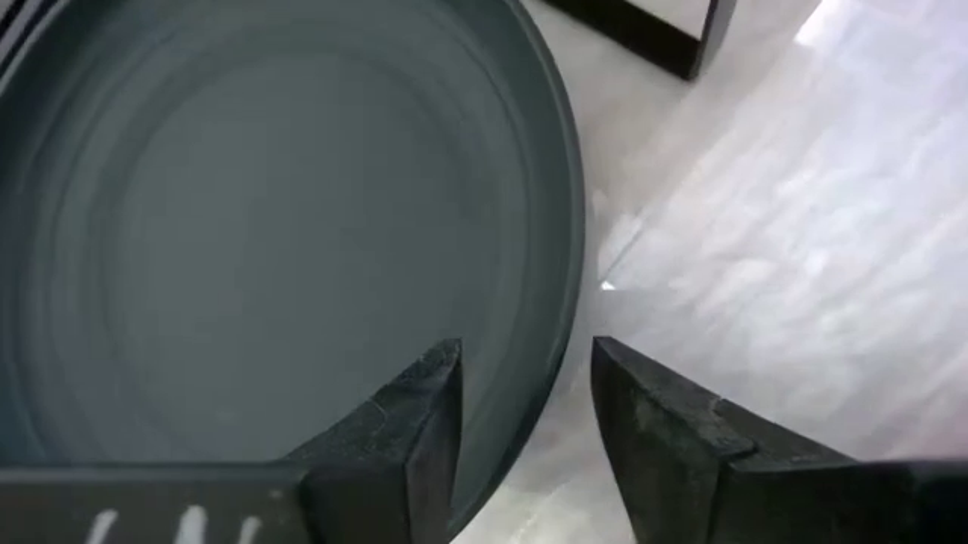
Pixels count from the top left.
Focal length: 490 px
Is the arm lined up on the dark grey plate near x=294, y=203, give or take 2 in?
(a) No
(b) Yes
(a)
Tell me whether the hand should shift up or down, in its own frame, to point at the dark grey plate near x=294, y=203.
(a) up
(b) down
(a)
